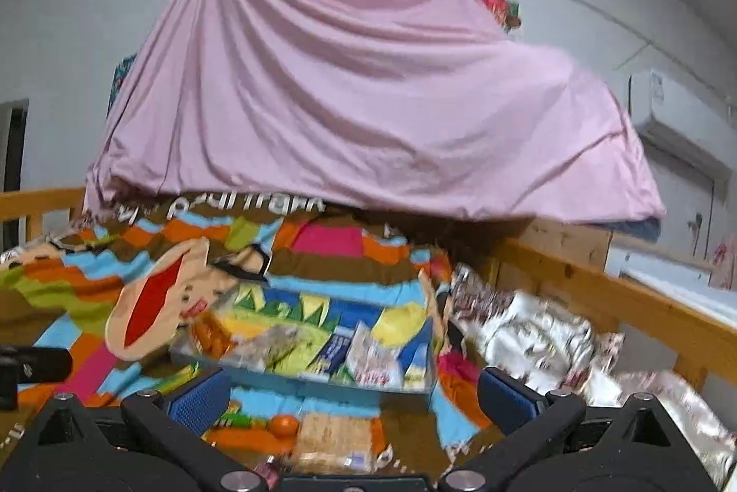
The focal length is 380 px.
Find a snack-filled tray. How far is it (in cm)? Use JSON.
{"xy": [302, 344], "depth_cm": 58.6}
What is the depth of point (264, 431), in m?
0.388
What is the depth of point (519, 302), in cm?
60.8
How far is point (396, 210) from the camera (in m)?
0.894
